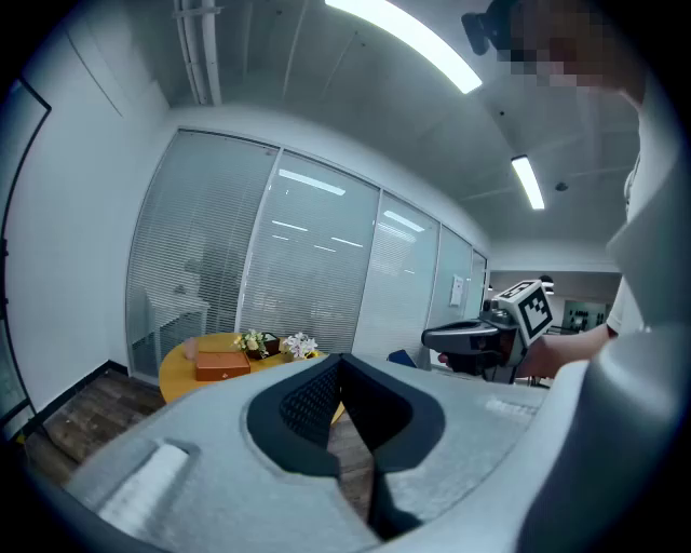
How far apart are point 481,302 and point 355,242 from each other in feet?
12.143

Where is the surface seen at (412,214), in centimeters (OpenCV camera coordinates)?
(94.0, -82.0, 204.6)

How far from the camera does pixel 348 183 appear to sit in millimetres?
1610

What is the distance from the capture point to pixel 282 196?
133.7 centimetres

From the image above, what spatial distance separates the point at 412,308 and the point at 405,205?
1.378 metres

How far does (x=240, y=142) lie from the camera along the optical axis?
1124 millimetres

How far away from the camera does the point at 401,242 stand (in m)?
1.956

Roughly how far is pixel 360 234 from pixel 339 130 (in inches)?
51.34

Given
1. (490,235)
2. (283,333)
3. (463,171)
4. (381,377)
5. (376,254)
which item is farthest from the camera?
(490,235)

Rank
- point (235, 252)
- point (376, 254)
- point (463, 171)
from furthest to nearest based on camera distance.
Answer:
point (463, 171), point (376, 254), point (235, 252)

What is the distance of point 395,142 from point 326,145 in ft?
3.678

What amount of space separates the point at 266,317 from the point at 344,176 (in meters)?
1.599

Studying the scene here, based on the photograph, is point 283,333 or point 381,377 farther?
point 283,333

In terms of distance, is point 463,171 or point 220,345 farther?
point 463,171

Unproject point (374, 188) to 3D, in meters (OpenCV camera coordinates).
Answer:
(0.354, -1.007, 1.758)

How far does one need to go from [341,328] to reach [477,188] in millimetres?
3484

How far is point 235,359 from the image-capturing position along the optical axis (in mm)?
685

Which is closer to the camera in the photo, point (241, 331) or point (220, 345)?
point (220, 345)

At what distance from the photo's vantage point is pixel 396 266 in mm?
1929

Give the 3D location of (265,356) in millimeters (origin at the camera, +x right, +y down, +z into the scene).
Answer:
(-452, 474, 828)

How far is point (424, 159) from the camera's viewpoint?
2.123 meters

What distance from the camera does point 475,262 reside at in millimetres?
3007

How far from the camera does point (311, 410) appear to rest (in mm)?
73
